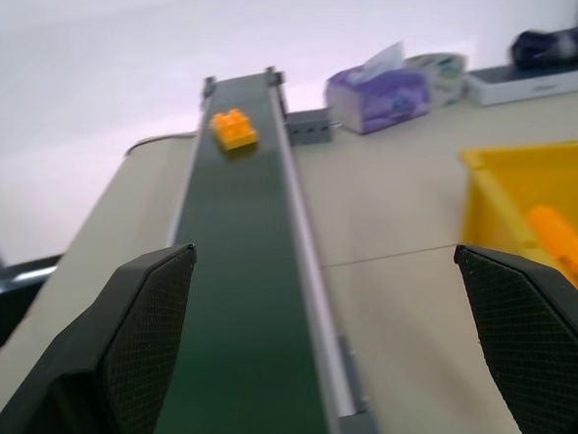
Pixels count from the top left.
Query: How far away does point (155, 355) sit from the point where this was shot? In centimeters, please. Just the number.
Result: 7
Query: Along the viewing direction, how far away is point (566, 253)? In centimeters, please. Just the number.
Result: 23
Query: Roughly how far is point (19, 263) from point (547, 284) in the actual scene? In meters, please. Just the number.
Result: 1.21
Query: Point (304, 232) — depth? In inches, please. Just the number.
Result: 10
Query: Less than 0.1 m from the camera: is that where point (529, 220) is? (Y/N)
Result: N.
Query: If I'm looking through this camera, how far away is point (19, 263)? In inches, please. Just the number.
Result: 40
